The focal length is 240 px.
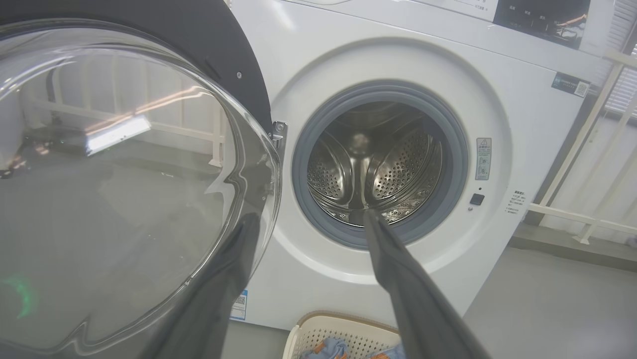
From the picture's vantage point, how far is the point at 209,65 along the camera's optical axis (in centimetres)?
25.9

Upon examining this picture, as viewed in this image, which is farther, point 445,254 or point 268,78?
point 445,254

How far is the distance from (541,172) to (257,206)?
1.688 feet

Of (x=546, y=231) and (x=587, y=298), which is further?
(x=546, y=231)

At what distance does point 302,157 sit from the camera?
0.474 metres

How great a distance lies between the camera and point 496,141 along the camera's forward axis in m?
0.443

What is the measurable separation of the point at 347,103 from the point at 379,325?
49.5 cm

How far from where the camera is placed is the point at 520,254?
1.344 meters

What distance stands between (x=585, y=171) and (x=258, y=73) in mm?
1888

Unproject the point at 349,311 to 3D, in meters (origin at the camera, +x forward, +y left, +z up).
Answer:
(0.591, -0.075, -0.287)

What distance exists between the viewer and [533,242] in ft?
4.527

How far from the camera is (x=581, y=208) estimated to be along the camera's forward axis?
4.533ft

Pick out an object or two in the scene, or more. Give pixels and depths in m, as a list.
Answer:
- steel drum (373, 169): 0.822 m

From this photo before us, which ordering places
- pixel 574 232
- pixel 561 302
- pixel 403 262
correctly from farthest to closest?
1. pixel 574 232
2. pixel 561 302
3. pixel 403 262

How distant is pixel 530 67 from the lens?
377 mm

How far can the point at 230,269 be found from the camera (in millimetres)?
79

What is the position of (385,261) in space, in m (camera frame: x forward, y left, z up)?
(0.079, -0.022, -0.022)

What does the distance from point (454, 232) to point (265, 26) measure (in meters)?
0.528
